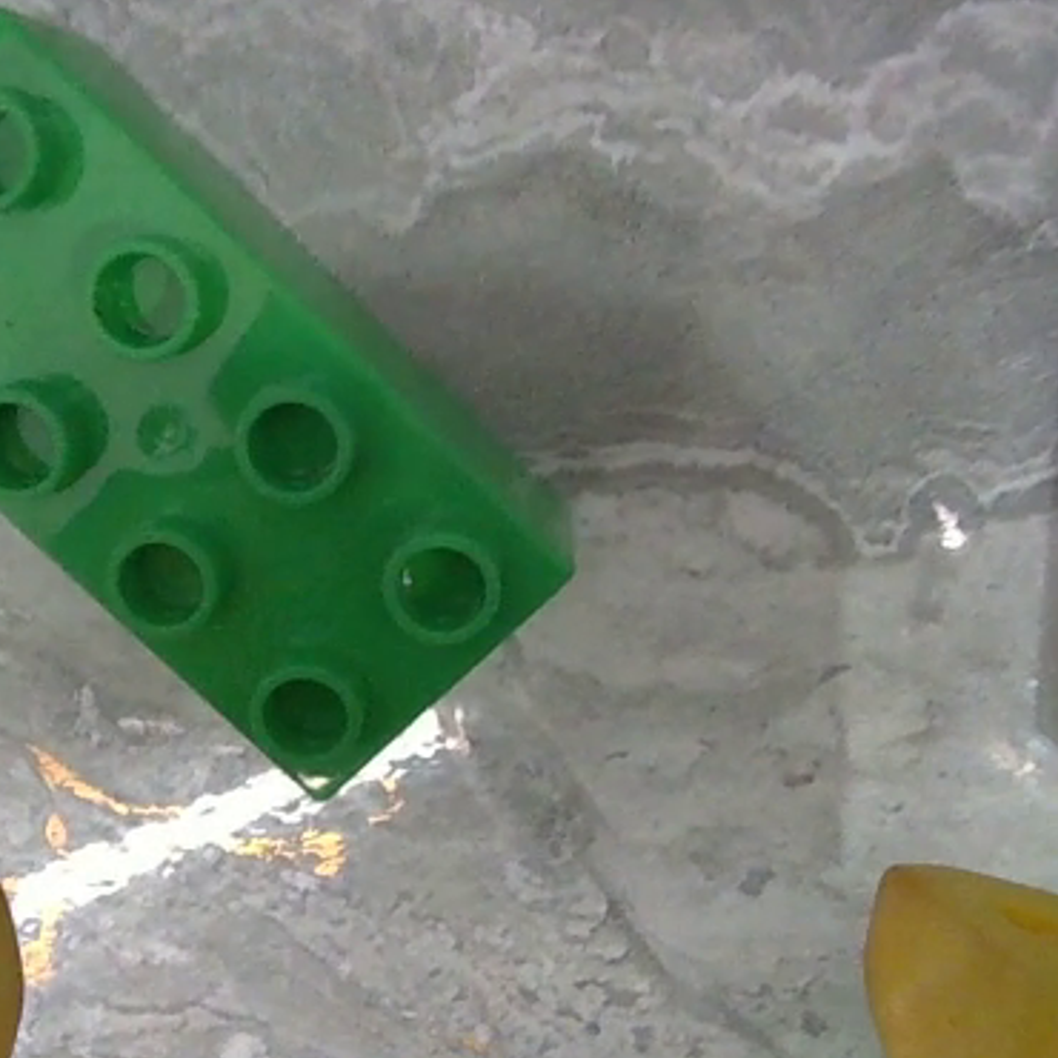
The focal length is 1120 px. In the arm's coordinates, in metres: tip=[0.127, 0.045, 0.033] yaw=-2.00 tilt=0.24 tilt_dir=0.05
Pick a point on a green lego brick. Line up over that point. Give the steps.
Green lego brick: at (50, 284)
Where the gripper would land: (469, 788)
Error right in the image ≈ -0.031 m
Error up in the image ≈ 0.054 m
Image right, in the arm's axes = (cos(yaw), sin(yaw)) = (cos(-2.00), sin(-2.00)) = (-0.416, -0.909)
Image up, in the arm's axes = (-sin(yaw), cos(yaw)) = (0.909, -0.416)
Move = error right × image right + error up × image up = -0.031 × (-0.416, -0.909) + 0.054 × (0.909, -0.416) = (0.062, 0.006) m
New position = tip + move = (0.127, 0.045) + (0.062, 0.006) = (0.189, 0.051) m
Distance to move = √(0.062² + 0.006²) = 0.062 m
Already lined up (within 0.02 m)? 0.062 ≥ 0.02, so no
